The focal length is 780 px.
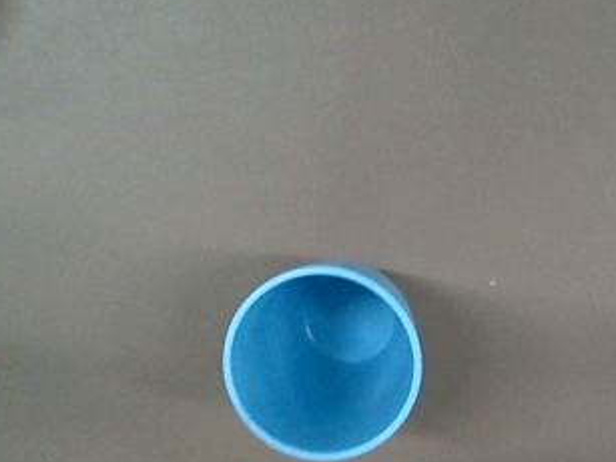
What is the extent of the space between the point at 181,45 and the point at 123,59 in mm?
31

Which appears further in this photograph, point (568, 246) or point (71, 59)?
point (71, 59)

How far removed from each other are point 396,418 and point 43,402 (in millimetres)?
225

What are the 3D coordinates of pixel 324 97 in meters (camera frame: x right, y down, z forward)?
(0.009, -0.067, 0.405)

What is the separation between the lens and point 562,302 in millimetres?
392

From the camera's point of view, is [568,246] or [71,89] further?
[71,89]

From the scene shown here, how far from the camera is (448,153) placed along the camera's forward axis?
396 mm

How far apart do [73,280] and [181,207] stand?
0.233 ft

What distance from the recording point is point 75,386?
1.439 ft

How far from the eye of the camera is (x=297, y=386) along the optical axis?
36.7 centimetres

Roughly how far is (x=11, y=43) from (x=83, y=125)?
5.3 cm

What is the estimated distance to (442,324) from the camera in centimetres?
40.3

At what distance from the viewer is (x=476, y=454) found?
1.329ft

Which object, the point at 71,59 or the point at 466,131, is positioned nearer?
the point at 466,131

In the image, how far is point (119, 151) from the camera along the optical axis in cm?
42.4

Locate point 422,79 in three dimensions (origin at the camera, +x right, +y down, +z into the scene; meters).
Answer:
(0.058, -0.076, 0.396)

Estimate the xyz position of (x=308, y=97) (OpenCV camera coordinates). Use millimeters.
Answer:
(1, -67, 406)

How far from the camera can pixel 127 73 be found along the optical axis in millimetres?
420

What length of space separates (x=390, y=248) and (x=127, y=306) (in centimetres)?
14.4

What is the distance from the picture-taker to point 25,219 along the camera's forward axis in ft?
1.429

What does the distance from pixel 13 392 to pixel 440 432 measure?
9.22 inches
